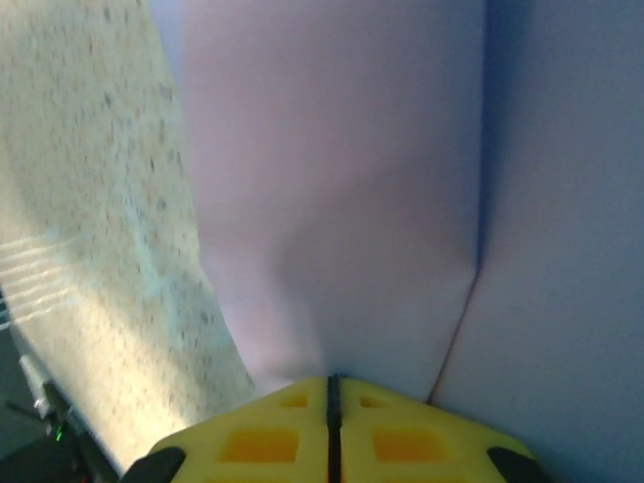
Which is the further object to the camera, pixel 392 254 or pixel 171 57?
pixel 171 57

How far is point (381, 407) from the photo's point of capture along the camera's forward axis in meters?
0.075

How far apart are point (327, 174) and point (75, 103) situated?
0.128 m

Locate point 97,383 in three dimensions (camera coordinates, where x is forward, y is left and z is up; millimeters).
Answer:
(300, 149, -95)

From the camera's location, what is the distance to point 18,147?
0.831ft

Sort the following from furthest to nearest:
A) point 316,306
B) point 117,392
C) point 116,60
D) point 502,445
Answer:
point 117,392
point 116,60
point 316,306
point 502,445

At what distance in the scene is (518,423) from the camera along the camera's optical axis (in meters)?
0.067

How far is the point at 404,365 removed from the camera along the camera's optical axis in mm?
81

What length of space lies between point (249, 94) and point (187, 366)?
108mm

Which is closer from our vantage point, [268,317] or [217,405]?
[268,317]

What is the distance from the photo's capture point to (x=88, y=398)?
1.132 feet

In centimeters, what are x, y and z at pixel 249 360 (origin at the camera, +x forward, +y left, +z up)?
(11.8, 1.9, -3.1)

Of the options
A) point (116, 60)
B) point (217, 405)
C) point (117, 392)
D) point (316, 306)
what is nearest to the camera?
point (316, 306)

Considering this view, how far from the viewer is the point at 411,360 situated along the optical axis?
80 millimetres

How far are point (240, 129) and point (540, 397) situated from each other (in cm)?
7.6

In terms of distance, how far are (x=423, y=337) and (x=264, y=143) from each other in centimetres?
4.9

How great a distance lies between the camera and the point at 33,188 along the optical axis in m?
0.256

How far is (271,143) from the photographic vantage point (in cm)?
9.1

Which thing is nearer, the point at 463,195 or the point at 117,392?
the point at 463,195

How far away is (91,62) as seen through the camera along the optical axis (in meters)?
0.141

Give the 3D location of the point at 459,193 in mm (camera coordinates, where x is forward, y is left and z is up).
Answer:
(66, -20, 7)

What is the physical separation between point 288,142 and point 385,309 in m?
0.037

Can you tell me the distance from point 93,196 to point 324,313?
133 millimetres
